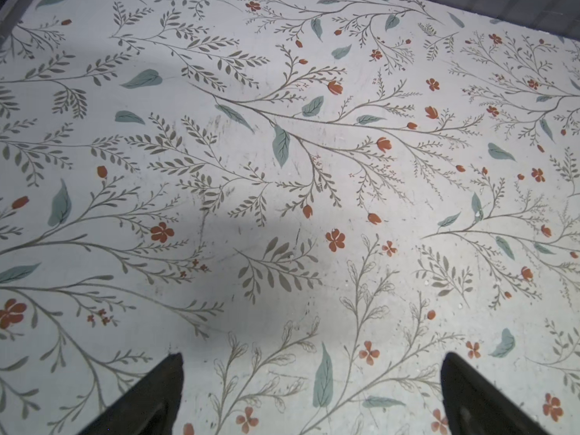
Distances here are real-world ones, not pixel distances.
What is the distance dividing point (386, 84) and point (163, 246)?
0.26m

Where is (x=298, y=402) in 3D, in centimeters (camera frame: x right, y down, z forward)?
(0.6, 11.0, 16.4)

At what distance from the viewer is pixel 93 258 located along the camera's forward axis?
0.603 feet

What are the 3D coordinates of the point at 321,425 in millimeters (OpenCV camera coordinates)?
(20, 122, 161)

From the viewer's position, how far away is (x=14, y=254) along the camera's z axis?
0.18 meters

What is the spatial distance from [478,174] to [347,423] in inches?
9.32

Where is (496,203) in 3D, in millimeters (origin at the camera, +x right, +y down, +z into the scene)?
(199, -12, 234)

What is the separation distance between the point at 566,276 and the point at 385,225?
17.5 centimetres

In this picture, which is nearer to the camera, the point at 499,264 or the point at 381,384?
the point at 381,384

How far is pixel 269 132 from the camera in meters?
0.23

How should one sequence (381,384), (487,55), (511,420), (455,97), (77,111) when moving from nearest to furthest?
(511,420), (381,384), (77,111), (455,97), (487,55)

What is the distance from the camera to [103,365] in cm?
16.3

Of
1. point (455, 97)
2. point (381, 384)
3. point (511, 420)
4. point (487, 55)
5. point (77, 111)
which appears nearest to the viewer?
point (511, 420)

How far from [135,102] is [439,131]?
0.28 m

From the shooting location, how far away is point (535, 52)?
1.067ft

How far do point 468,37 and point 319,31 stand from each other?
19.9cm

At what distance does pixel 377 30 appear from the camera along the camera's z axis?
0.30 meters

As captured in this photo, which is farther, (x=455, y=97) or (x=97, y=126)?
(x=455, y=97)

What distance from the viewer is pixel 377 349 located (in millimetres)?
179

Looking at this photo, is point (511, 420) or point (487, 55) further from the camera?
point (487, 55)

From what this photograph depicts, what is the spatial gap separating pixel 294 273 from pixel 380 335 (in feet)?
0.24

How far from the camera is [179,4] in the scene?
0.28m

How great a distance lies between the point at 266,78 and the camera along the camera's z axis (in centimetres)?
25.5
